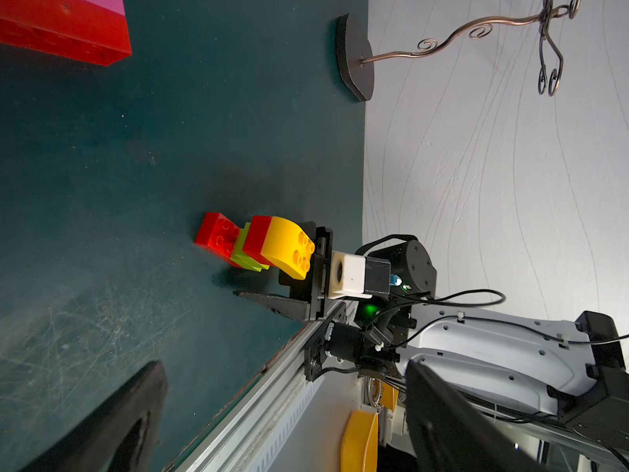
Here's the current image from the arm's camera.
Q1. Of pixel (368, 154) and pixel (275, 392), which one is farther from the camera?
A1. pixel (368, 154)

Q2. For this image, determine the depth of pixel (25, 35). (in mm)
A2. approximately 112 millimeters

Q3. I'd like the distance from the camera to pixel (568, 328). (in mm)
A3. approximately 347 millimeters

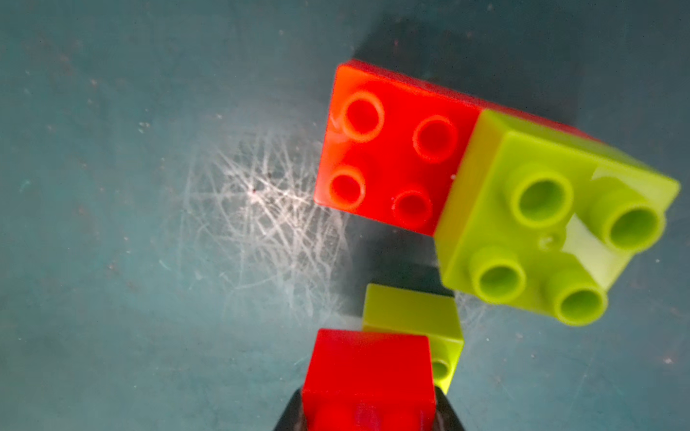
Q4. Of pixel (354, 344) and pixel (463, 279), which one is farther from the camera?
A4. pixel (354, 344)

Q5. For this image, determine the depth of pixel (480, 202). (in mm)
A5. approximately 60 millimeters

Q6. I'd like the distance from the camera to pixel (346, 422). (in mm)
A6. approximately 80 millimeters

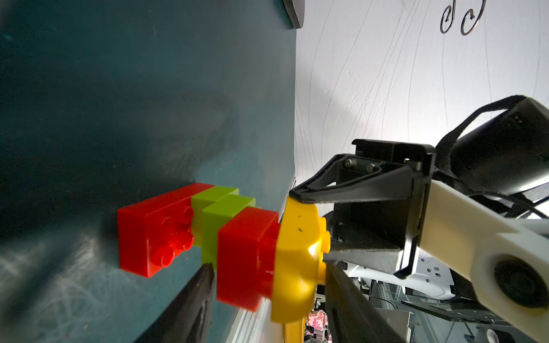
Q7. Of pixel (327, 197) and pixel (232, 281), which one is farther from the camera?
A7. pixel (327, 197)

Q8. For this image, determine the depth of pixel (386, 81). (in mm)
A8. approximately 545 millimeters

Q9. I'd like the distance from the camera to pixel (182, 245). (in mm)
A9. approximately 109 millimeters

